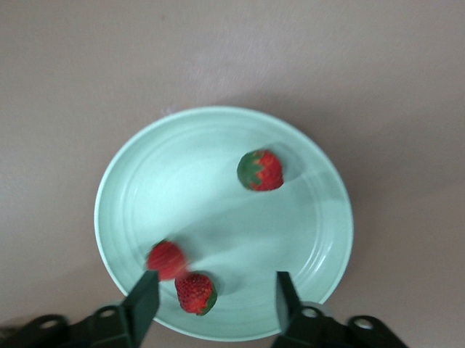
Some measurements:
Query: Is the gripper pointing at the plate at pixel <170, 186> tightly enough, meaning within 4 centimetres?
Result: no
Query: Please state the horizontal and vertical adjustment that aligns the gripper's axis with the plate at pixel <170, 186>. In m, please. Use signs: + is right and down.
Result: [-0.042, -0.049]
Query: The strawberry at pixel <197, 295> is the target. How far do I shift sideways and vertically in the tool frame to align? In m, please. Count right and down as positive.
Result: [-0.020, 0.040]
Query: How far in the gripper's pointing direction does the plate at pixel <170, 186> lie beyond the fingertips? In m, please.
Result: 0.069
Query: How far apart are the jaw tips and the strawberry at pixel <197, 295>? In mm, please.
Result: 76
